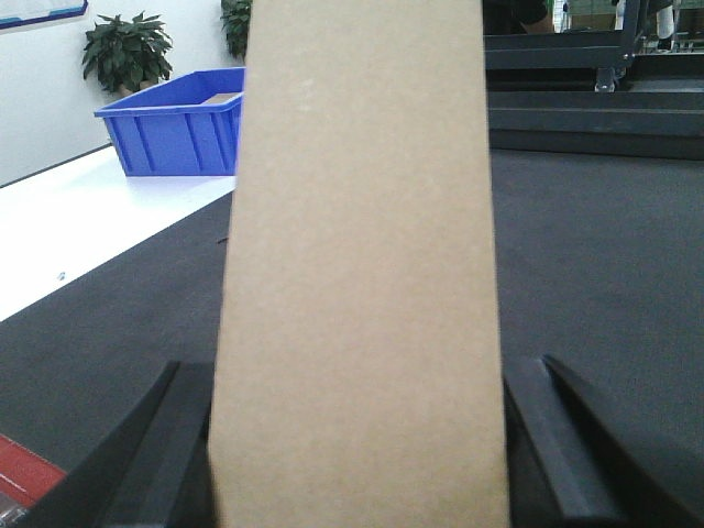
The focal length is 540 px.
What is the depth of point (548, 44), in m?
1.648
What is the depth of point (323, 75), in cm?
9.4
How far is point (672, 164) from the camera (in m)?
0.917
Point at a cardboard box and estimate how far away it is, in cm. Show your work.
Pixel: (358, 276)
Edges: (226, 264), (495, 264)
Span in the image = 495 - 226 = 269 px
True span: about 4.4 cm
Distance = focal length * true span / span in the image = 540 * 4.4 / 269 = 8.8 cm
